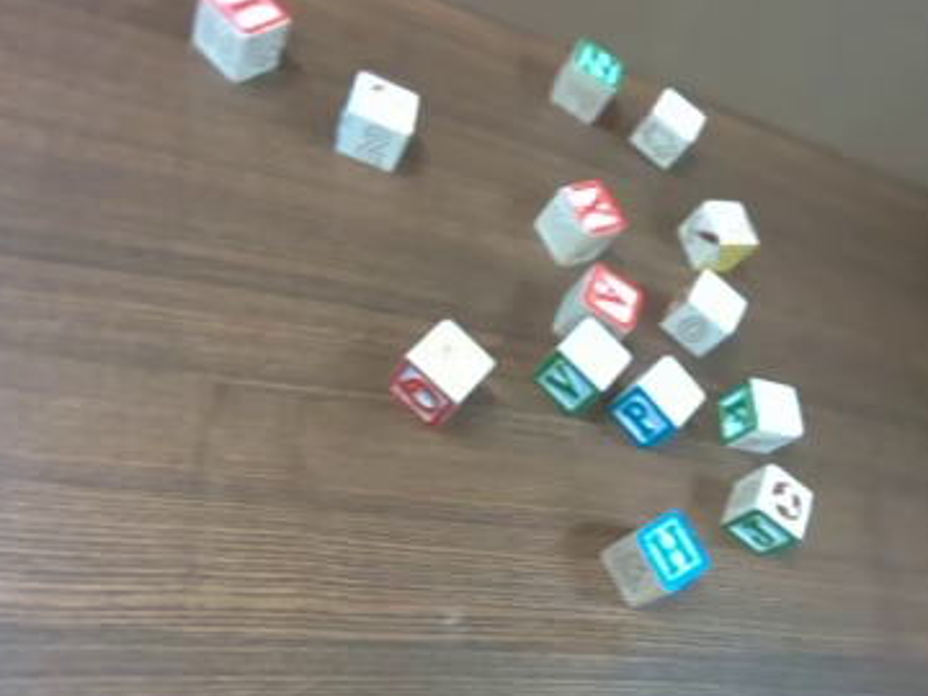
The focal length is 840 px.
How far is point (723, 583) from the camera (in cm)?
42.0
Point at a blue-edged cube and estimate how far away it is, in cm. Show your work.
Pixel: (658, 558)
Opposite edges: (613, 581), (699, 539)
Apparent size = sqrt((699 - 613)^2 + (581 - 539)^2) = 96 px
True size: about 4.3 cm
Distance = focal length * true size / apparent size = 840 * 4.3 / 96 = 37.6 cm
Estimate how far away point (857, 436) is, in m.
0.516
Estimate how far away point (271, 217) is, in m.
0.382
